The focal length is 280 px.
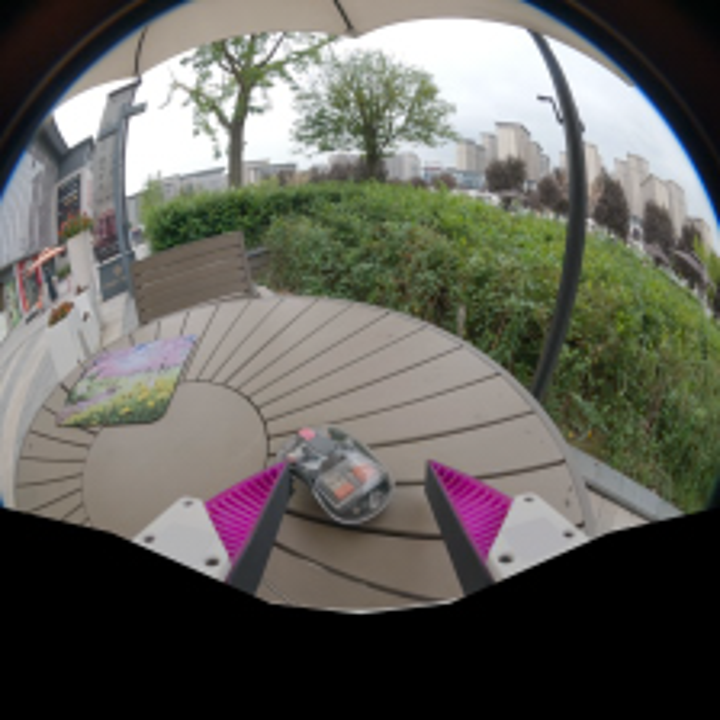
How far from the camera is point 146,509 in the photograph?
0.544 ft

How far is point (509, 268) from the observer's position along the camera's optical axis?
129.7 centimetres

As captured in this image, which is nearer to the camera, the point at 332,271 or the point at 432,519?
the point at 432,519

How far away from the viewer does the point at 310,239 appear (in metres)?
2.33

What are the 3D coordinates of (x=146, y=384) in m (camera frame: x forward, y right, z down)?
(0.315, -0.307, 0.036)

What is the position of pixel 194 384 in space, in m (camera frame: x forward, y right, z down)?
(0.324, -0.218, 0.033)

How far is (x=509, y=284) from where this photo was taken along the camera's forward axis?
1299 millimetres

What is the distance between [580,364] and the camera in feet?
3.41

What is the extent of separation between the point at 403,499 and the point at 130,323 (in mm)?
3615

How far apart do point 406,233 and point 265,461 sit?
1965 millimetres

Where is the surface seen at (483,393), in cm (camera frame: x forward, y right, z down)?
(30.2, 14.2, 4.0)

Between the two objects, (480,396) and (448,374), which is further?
(448,374)

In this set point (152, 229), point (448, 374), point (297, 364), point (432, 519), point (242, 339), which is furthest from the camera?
point (152, 229)

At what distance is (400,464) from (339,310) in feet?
1.09

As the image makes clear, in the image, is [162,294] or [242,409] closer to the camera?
[242,409]

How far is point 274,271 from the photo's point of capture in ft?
9.28

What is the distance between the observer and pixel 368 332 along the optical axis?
1.399 ft

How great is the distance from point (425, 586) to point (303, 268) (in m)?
2.60

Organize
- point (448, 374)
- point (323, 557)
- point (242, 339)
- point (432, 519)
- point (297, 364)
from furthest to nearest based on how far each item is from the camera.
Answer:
point (242, 339) → point (297, 364) → point (448, 374) → point (432, 519) → point (323, 557)

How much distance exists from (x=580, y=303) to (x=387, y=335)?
132.9 centimetres

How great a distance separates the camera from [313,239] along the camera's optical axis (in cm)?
231.8

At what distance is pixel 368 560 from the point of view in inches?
6.17

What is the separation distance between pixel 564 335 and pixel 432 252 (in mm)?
1319
